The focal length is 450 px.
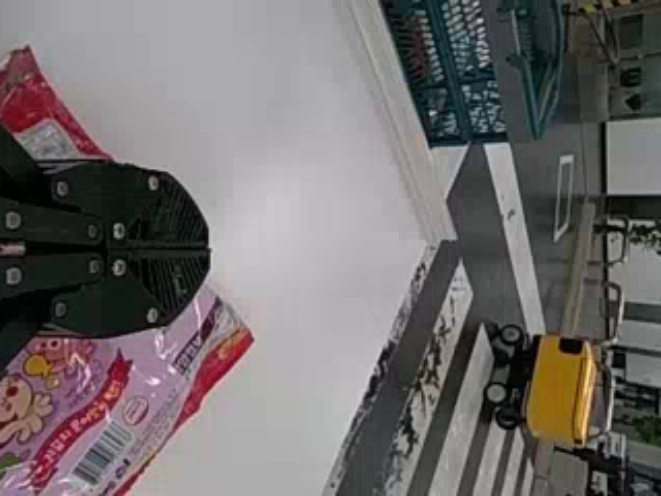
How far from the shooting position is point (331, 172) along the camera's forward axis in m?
0.476

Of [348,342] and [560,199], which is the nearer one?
[348,342]

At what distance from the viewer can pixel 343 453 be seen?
1.902 meters

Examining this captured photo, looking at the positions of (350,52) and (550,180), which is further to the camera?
(550,180)

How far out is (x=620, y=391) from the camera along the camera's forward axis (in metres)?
12.128

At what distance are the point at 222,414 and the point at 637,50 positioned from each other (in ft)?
35.526

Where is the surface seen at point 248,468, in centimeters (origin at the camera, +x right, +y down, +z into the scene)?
(-7.2, 19.4, 39.8)

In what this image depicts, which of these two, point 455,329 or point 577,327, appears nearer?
point 455,329

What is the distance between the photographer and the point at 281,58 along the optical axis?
16.10 inches

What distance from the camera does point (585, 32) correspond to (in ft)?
12.895

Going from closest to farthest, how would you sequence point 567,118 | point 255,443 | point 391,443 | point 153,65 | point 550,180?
point 153,65, point 255,443, point 391,443, point 550,180, point 567,118

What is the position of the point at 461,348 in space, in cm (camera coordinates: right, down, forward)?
(89.0, 67.9, 300.9)

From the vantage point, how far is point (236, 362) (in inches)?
15.05

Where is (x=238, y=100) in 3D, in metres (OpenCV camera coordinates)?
(-0.075, -0.122, 0.372)

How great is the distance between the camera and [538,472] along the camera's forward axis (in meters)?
5.418

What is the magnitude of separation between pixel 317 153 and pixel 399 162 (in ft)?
0.552

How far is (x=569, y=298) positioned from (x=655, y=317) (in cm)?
736.6

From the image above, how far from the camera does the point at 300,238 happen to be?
1.452 ft

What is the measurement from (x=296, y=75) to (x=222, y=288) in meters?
0.212

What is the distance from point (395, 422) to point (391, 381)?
0.773ft

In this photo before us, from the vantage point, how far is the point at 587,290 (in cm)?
743.9

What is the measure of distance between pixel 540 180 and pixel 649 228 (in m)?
4.278

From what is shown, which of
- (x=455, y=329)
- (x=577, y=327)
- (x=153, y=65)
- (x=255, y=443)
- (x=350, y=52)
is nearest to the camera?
(x=153, y=65)
